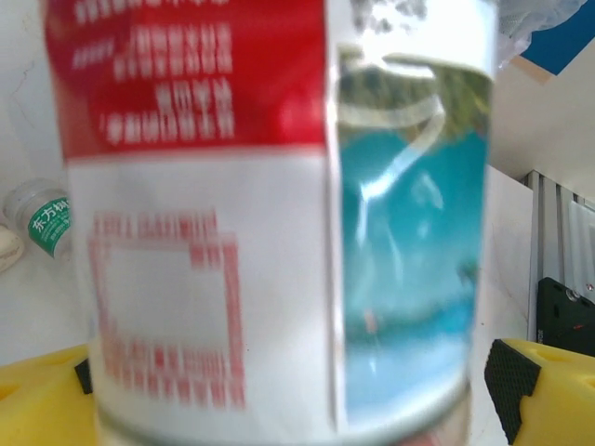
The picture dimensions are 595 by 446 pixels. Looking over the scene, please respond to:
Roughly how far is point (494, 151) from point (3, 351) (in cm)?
63.1

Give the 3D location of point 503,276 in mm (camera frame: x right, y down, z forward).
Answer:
(231, 61, 408)

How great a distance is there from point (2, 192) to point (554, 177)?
688mm

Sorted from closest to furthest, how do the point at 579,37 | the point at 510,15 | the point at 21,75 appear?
1. the point at 510,15
2. the point at 21,75
3. the point at 579,37

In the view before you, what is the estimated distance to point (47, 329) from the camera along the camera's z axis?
0.819ft

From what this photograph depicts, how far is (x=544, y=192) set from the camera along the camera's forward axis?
53.2cm

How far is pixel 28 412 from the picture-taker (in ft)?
0.208

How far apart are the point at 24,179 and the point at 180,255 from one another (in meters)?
0.335

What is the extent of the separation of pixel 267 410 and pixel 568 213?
60.9cm

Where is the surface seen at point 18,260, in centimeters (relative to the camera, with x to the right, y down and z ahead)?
(-20.8, 2.8, 26.8)

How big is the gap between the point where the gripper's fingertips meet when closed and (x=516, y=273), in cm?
40.9

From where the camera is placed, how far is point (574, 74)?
0.461m

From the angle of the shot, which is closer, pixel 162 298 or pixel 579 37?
pixel 162 298

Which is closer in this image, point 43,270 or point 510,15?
point 43,270

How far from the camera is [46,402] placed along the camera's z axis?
6.7 centimetres

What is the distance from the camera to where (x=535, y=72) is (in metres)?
0.476

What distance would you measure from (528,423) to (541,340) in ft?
1.198

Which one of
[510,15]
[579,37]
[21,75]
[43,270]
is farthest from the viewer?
[579,37]

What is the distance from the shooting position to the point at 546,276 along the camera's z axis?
432 mm

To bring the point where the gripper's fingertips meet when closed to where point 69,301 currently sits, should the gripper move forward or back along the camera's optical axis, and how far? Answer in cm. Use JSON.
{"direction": "forward", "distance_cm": 17.0}

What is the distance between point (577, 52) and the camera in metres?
0.444

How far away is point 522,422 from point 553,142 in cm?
57.2

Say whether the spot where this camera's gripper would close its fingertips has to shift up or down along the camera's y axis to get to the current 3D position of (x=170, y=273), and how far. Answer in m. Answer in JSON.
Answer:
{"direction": "up", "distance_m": 0.027}

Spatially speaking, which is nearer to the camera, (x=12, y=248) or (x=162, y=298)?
(x=162, y=298)

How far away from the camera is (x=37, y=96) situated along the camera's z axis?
35.9 cm

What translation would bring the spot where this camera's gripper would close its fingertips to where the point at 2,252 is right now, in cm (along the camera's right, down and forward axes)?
(-20.3, -1.5, 15.2)

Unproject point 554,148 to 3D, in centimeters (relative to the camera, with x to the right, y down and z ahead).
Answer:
(37.6, -10.9, 53.0)
